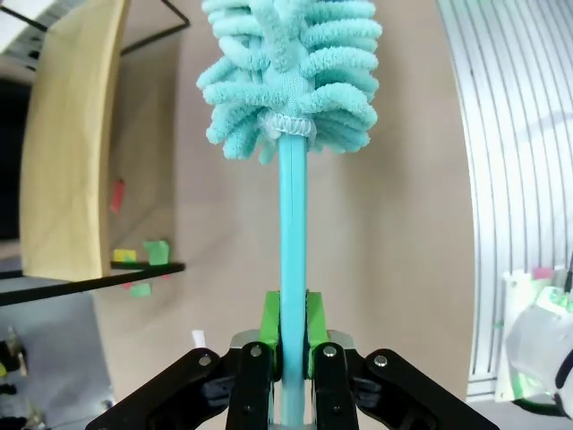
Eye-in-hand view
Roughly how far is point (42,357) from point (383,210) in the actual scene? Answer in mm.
2942

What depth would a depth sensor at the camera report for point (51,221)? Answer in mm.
328

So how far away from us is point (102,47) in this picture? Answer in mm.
315

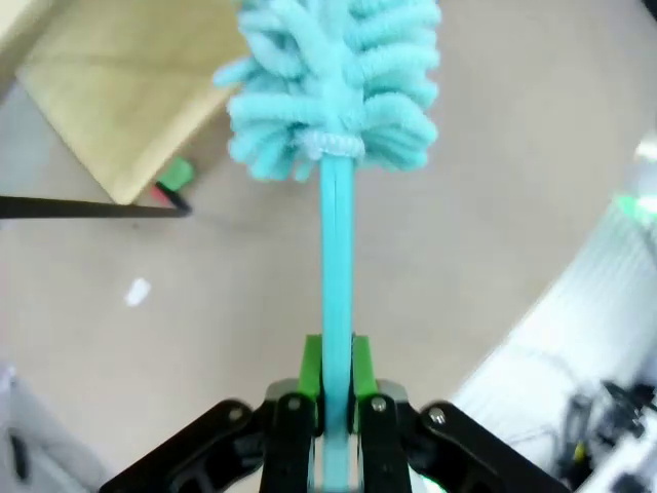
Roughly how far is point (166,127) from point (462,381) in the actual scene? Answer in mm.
435

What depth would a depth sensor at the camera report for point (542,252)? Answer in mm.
436

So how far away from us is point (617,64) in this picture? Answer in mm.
422

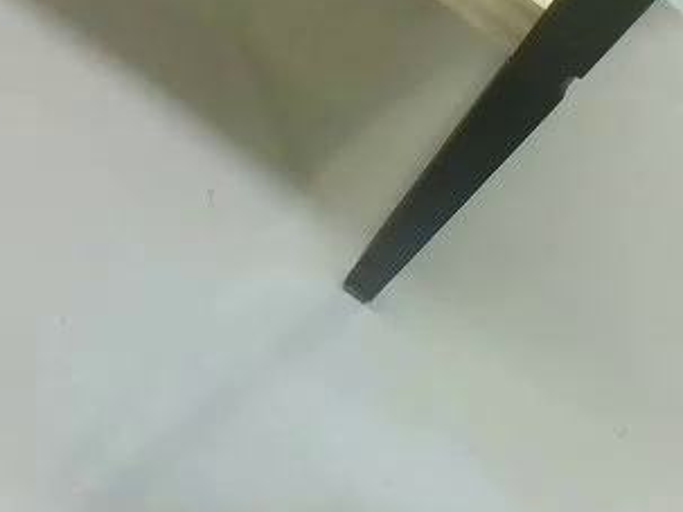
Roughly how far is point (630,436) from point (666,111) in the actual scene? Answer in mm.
140

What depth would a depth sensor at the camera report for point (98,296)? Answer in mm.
260

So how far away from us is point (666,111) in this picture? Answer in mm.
327

